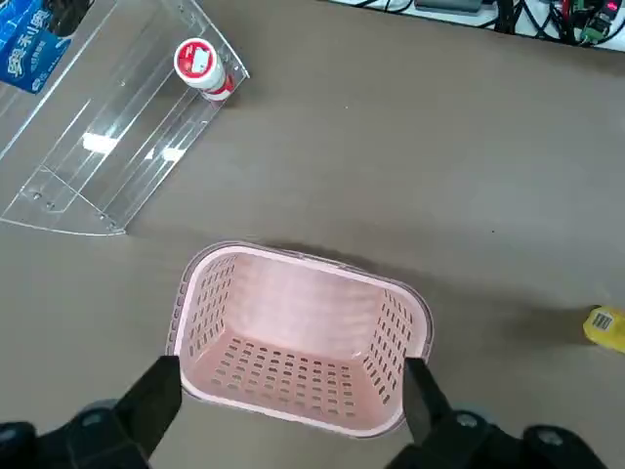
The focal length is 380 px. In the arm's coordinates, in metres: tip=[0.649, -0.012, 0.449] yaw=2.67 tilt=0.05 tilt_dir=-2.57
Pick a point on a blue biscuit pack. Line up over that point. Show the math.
Blue biscuit pack: at (37, 28)
Where the gripper would land: (305, 263)
Error right in the image ≈ -0.235 m
Error up in the image ≈ 0.226 m
Image right, in the arm's axes = (cos(yaw), sin(yaw)) = (cos(2.67), sin(2.67)) = (-0.891, 0.454)
Image up, in the arm's axes = (-sin(yaw), cos(yaw)) = (-0.454, -0.891)
Move = error right × image right + error up × image up = -0.235 × (-0.891, 0.454) + 0.226 × (-0.454, -0.891) = (0.107, -0.308) m
Goal = tip + move = (0.649, -0.012) + (0.107, -0.308) = (0.756, -0.320) m
Distance to move = √(0.107² + (-0.308)²) = 0.326 m
Lined up already (within 0.02 m)? 0.326 ≥ 0.02, so no
